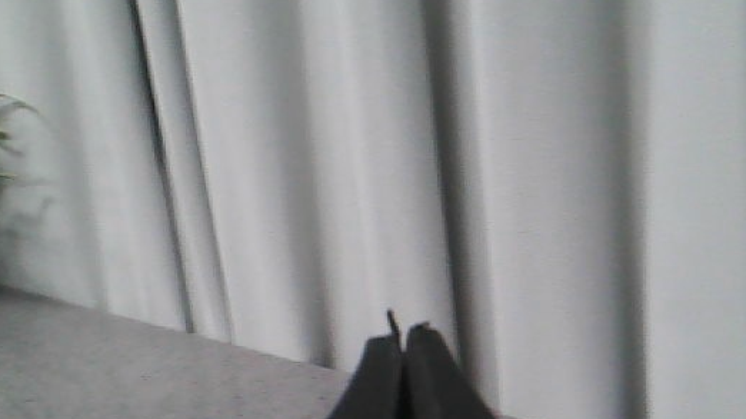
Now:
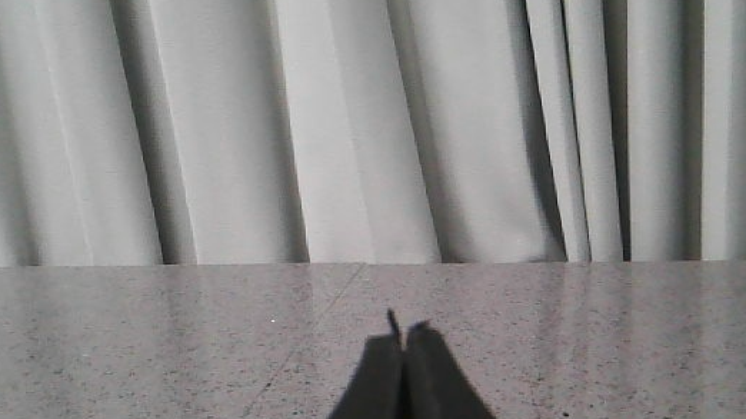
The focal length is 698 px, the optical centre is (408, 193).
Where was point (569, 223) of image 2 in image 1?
out of view
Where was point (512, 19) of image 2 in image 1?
out of view
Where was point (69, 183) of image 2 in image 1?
[365, 283]
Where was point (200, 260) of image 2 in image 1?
[506, 405]
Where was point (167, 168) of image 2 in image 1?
[474, 286]
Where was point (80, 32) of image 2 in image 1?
[389, 127]
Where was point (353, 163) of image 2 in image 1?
[738, 340]
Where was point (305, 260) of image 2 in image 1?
out of view
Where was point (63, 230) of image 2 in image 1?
[356, 329]
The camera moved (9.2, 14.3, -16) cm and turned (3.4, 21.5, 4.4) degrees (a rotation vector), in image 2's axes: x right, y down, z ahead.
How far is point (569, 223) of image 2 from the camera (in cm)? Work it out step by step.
Same point in image 1: out of view, so can't triangulate
Depth by eye ≈ 63.0 cm
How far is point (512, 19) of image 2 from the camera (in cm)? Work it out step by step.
Same point in image 1: out of view, so can't triangulate
Depth by eye ≈ 60.9 cm
